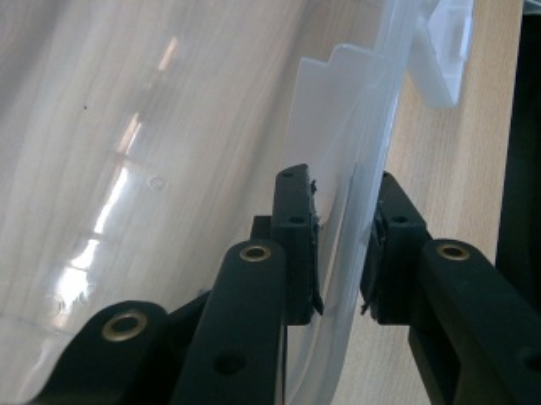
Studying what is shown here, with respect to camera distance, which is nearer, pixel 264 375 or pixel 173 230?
pixel 264 375

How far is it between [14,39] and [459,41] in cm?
20.8

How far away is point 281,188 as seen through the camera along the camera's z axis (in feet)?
0.29

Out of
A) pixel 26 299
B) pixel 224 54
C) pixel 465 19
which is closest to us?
pixel 465 19

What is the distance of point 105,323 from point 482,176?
0.19 m

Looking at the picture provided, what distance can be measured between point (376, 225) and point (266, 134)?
0.379 feet

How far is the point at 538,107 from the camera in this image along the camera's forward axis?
0.20 meters

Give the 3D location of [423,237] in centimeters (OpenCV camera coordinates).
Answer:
(3.2, 0.7, 7.3)

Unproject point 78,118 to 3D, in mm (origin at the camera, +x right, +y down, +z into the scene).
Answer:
(-90, -40, 182)

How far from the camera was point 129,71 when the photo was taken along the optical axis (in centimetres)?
19.1

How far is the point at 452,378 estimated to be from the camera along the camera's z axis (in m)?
0.06

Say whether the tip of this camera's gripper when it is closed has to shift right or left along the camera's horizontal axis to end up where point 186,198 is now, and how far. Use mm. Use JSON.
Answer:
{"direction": "left", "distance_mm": 53}

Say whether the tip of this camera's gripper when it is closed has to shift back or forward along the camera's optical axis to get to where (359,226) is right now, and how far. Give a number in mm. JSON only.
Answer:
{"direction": "back", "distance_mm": 27}

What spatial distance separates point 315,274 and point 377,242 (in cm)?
1.5

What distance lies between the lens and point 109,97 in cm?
18.6

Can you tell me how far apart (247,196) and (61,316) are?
9.2 centimetres

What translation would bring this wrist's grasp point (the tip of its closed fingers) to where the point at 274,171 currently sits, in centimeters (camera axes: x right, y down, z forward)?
(-1.2, -1.1, 7.4)

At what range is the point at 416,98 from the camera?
0.20m

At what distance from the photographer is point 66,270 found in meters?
0.16

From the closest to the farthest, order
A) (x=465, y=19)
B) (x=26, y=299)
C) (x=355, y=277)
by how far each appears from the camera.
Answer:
(x=355, y=277), (x=465, y=19), (x=26, y=299)

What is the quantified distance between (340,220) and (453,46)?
0.10 meters

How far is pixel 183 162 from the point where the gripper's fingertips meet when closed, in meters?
0.09

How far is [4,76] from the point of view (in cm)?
18.7

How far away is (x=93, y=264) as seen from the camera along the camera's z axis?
6.51 inches

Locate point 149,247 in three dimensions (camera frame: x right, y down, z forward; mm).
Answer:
(-53, 20, 168)

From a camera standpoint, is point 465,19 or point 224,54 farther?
point 224,54

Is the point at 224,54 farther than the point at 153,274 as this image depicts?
Yes
